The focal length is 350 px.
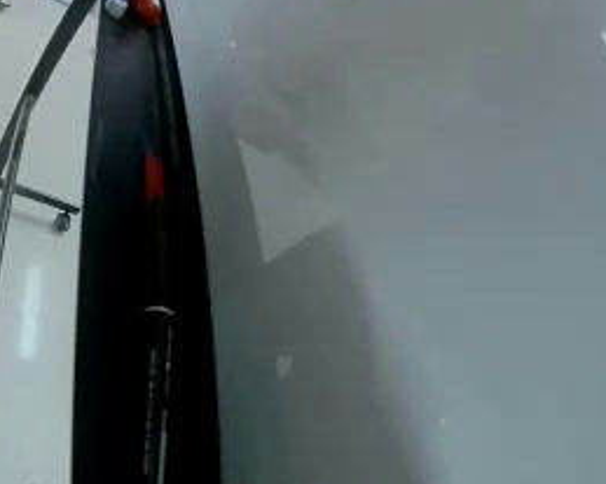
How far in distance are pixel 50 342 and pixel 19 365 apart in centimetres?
12.4

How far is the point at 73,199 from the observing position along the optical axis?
3.528ft

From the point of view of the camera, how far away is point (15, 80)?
1.19 metres

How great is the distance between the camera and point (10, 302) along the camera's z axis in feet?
2.46

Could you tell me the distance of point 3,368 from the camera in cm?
63.7

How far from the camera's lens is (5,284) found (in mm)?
768

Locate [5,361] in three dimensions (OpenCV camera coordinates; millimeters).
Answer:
(-742, 262, 652)

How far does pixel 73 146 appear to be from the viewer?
1.20 m

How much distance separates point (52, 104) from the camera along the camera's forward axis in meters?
1.22

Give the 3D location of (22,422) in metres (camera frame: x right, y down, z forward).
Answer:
(-0.678, 0.421, 0.607)

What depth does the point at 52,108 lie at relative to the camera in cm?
120.6

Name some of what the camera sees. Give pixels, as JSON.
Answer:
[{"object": "dark tray", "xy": [108, 230]}, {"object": "black whiteboard marker", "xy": [148, 417]}]
